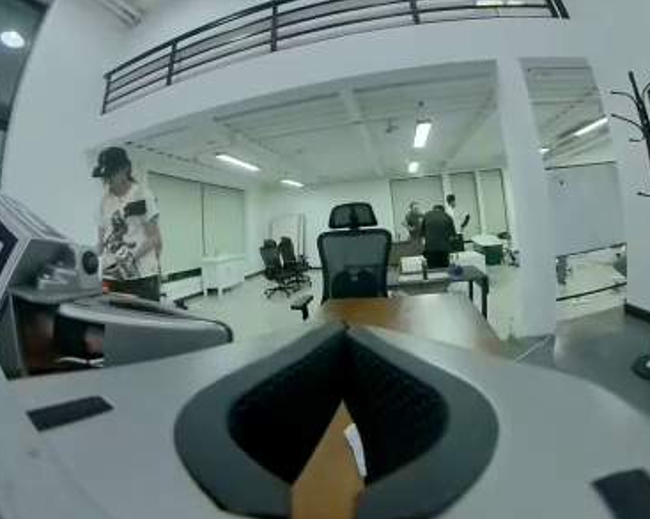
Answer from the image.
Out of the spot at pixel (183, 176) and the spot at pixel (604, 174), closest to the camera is the spot at pixel (604, 174).
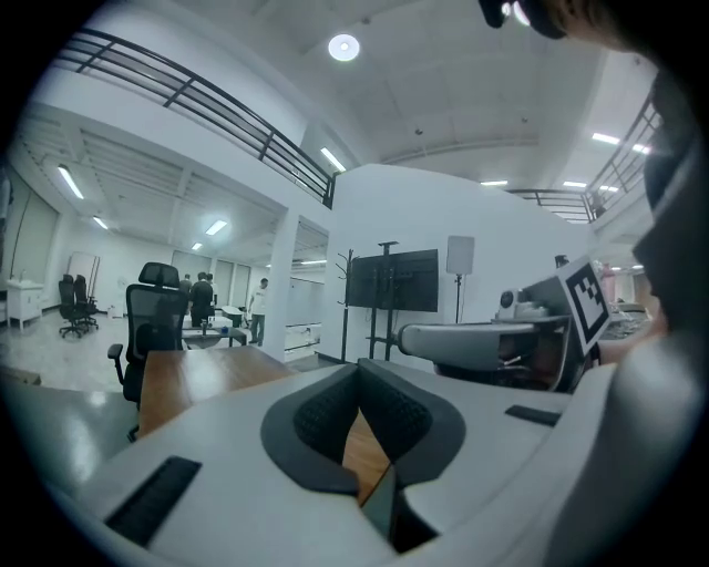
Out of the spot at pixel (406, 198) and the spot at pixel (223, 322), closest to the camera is the spot at pixel (406, 198).
